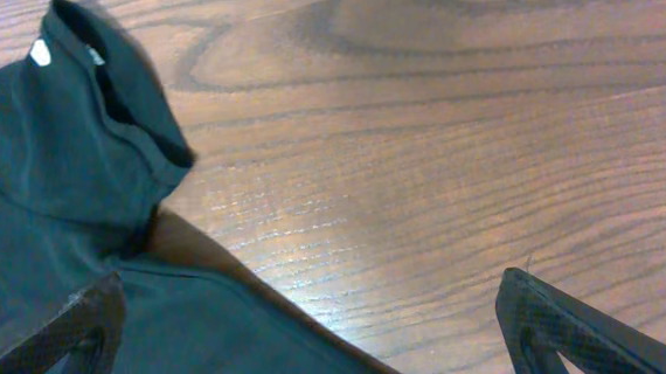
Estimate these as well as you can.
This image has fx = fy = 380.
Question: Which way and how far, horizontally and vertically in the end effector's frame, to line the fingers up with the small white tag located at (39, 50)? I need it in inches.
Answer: Move the gripper 7.8 in left and 1.2 in up.

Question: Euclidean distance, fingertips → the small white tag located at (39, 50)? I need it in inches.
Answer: The gap is 11.4 in.

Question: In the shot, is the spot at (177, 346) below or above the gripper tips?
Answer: In the shot, the spot at (177, 346) is below the gripper tips.

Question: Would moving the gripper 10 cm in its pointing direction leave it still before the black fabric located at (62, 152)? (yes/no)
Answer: yes

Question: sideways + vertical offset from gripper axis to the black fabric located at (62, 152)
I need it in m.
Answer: To center the black fabric located at (62, 152) on the tool axis, the gripper moves 0.173 m left and 0.032 m down.

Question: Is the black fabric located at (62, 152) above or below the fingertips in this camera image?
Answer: The black fabric located at (62, 152) appears above the fingertips in the camera image.

